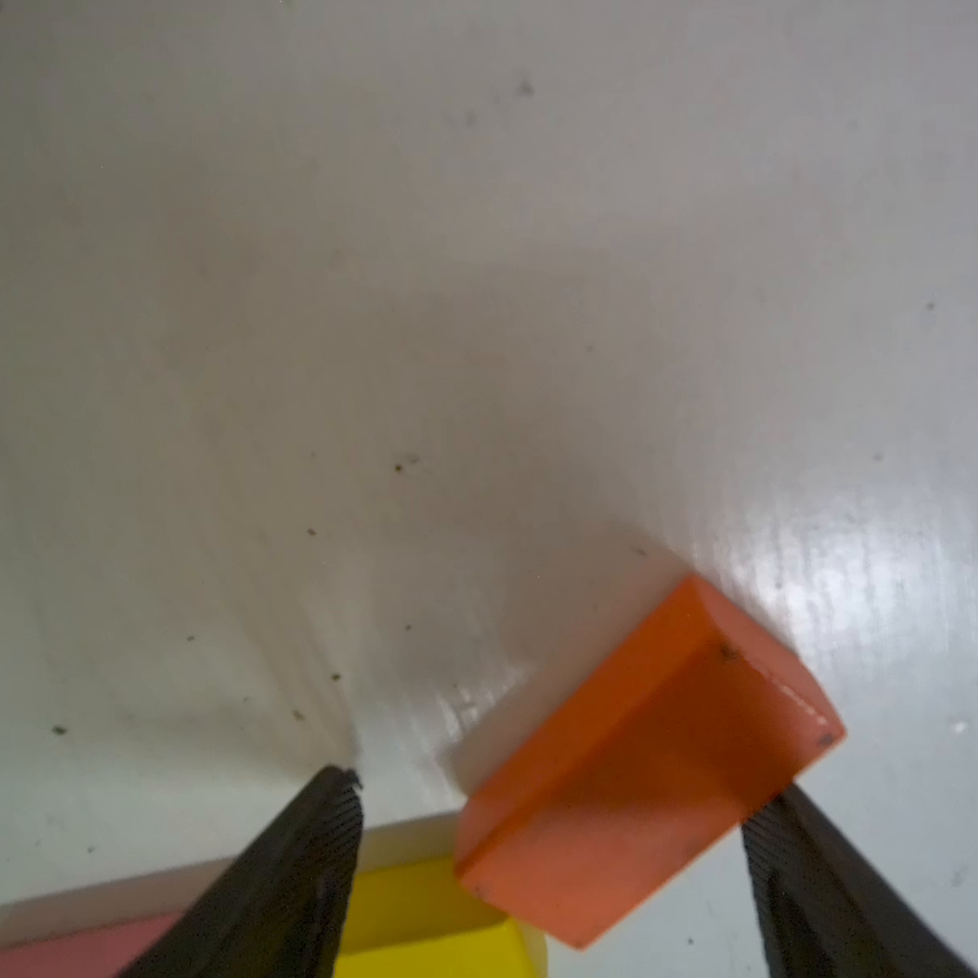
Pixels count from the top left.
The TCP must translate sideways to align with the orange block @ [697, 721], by 2.1 centimetres to the right.
